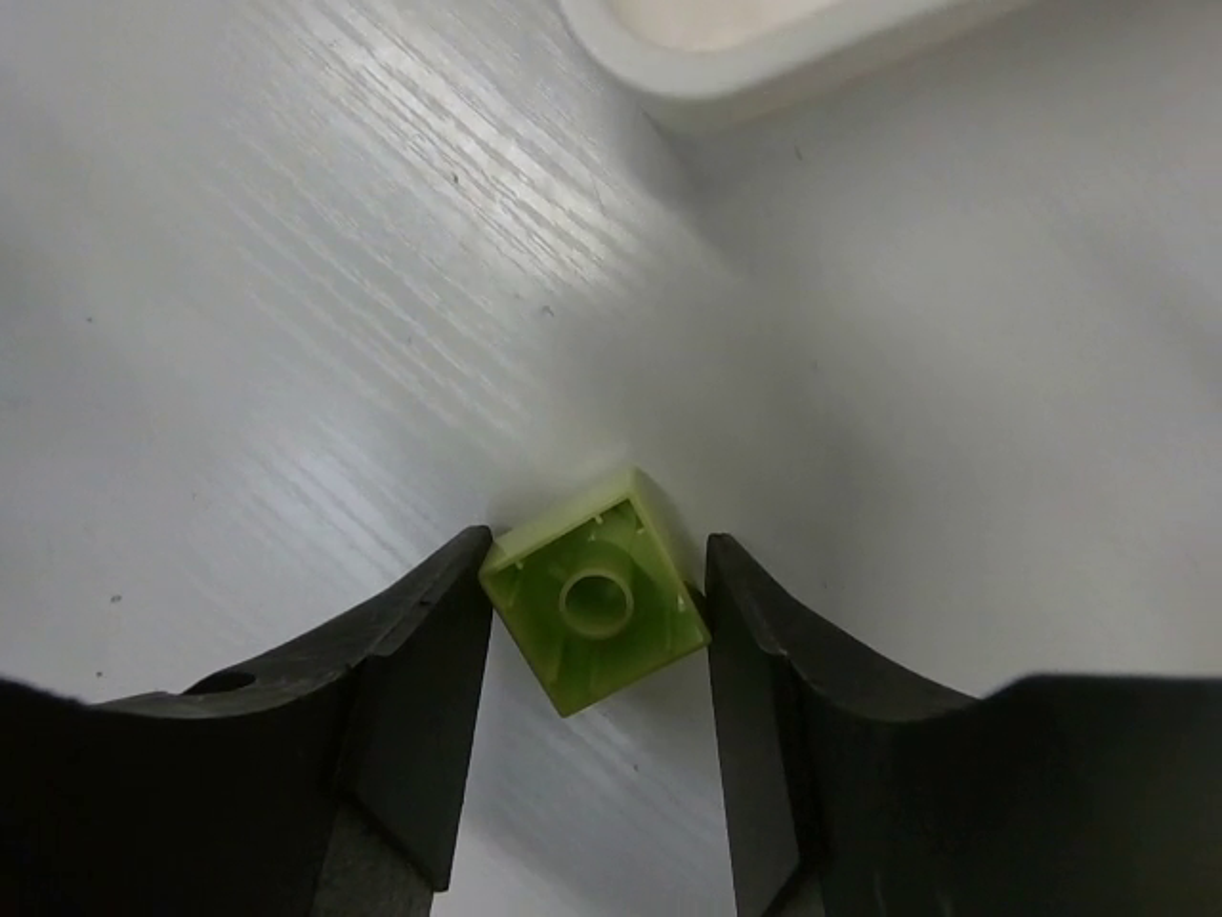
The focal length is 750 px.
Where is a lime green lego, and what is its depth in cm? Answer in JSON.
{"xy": [583, 583], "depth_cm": 13.0}
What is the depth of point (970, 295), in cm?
14.0
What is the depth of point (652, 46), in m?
0.129
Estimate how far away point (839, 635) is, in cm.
9.3
